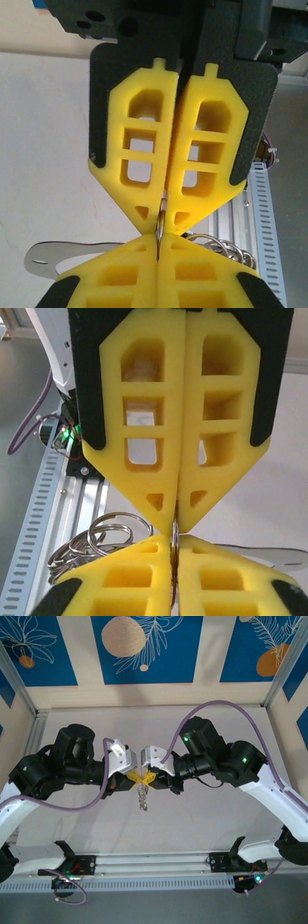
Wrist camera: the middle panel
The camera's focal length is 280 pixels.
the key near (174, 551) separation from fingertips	12mm
